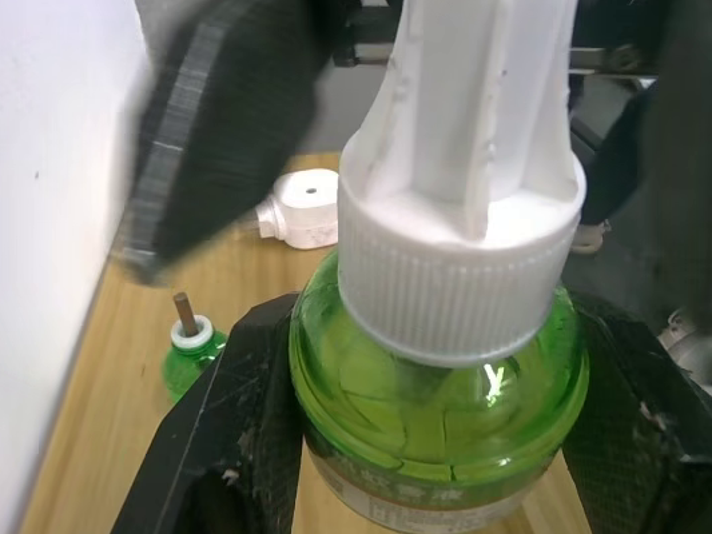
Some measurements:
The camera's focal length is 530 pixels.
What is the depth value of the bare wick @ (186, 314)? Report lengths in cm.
~27.6 centimeters
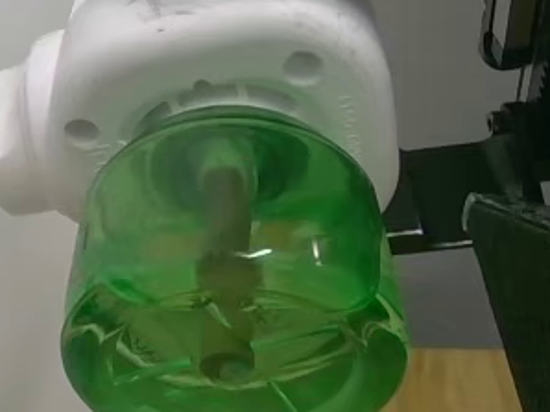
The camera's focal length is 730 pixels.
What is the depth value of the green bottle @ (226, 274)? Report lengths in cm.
~8.7 centimeters
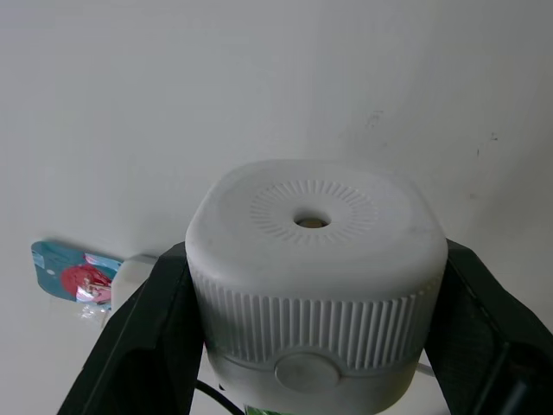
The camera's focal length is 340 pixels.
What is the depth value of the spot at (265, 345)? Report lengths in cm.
~6.7 centimeters
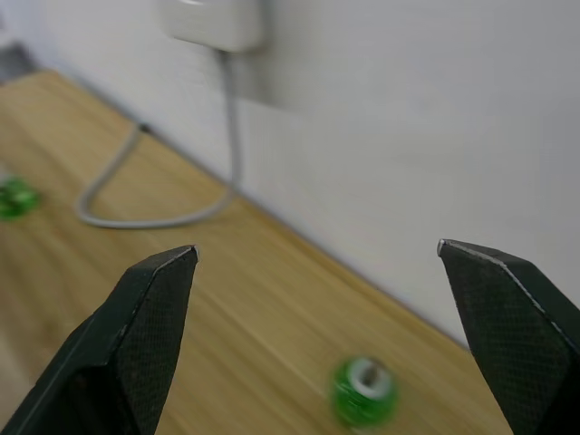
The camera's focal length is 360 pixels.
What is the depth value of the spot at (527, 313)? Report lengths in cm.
~6.8 centimeters
